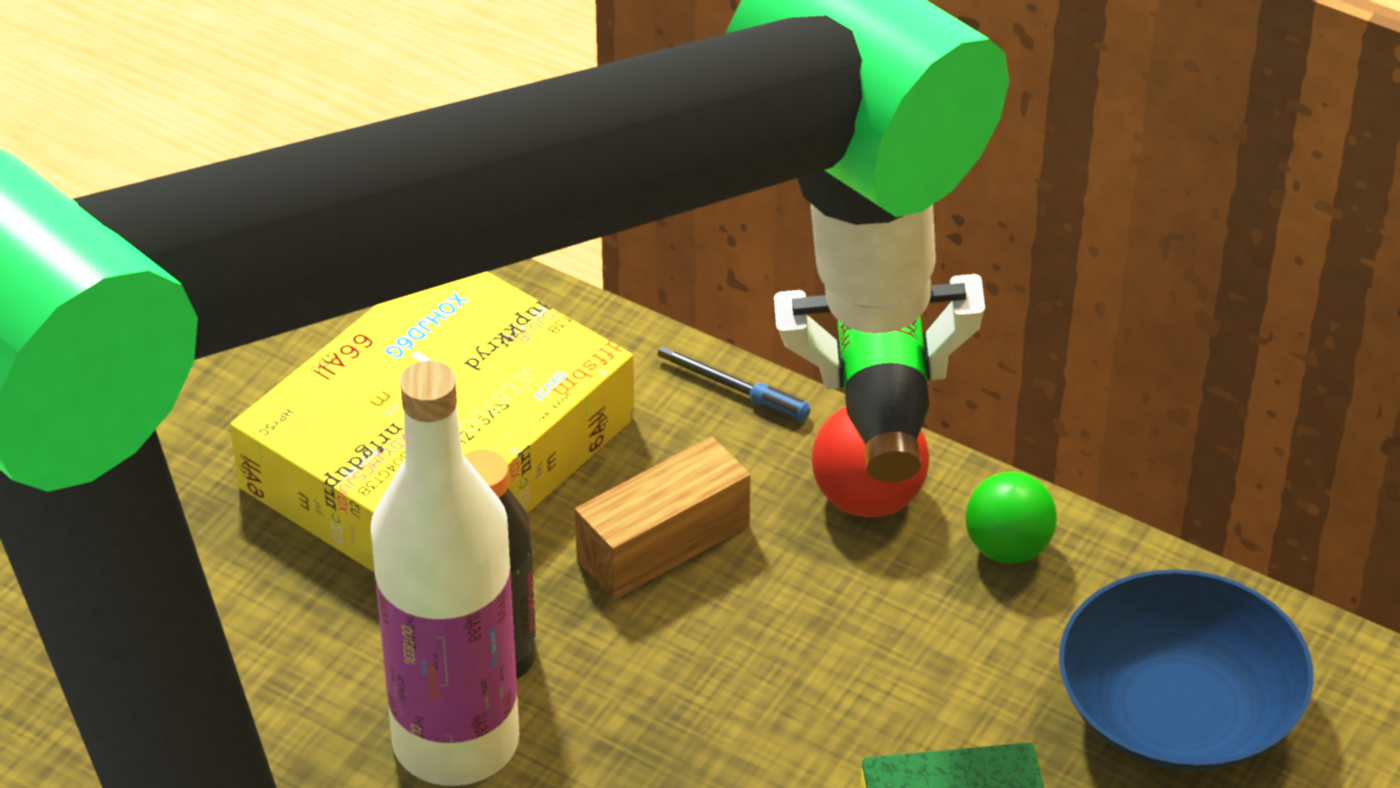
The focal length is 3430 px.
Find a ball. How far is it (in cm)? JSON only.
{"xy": [1011, 517], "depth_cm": 210.3}
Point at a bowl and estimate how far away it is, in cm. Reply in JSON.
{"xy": [1185, 669], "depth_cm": 207.7}
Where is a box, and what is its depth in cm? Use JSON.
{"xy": [506, 405], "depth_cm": 215.5}
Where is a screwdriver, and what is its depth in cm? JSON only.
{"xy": [755, 392], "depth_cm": 222.8}
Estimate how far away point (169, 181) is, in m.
1.415
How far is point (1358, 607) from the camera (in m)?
2.634
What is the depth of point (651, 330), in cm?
228.7
